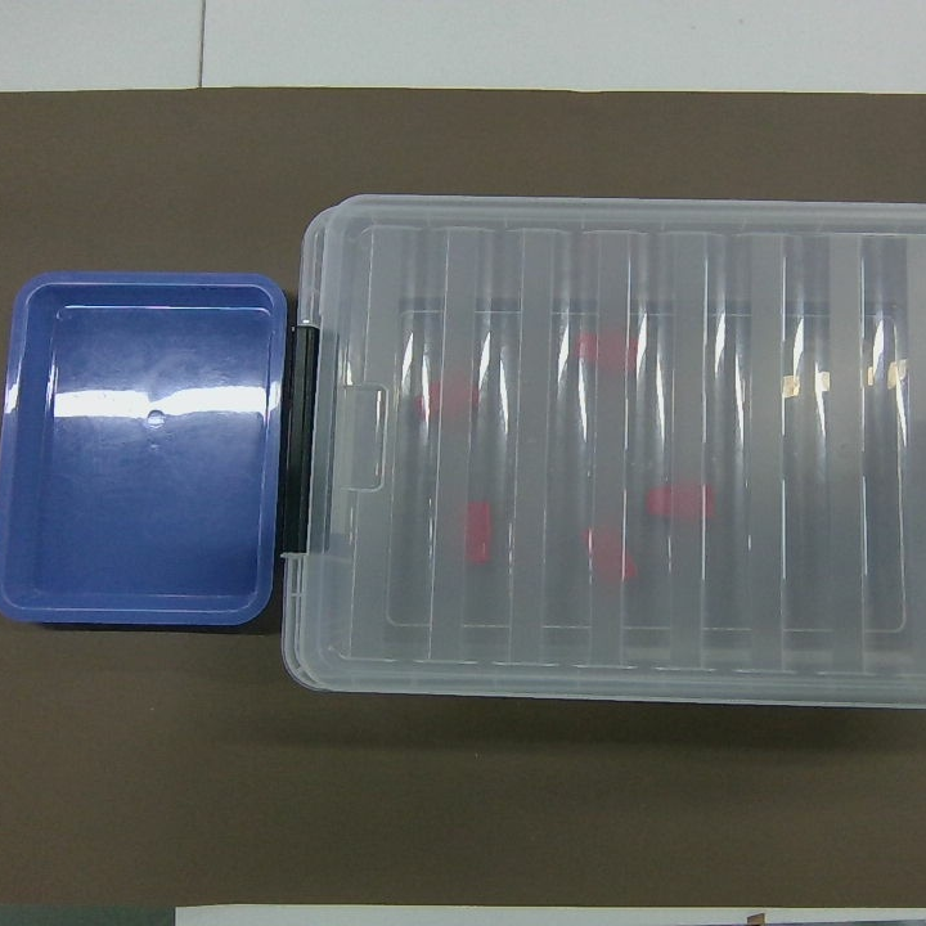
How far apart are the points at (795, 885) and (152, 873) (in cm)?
59.1
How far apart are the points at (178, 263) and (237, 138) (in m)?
0.14
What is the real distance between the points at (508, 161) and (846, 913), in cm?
79.3
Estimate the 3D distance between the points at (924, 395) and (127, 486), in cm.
72.3
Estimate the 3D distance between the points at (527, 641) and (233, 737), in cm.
34.6
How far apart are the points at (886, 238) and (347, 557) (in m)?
0.49
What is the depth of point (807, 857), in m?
0.81
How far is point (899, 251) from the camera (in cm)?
70.4
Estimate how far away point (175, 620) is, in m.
0.81
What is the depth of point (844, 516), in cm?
67.5
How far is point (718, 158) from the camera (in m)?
0.89
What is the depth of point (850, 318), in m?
0.69
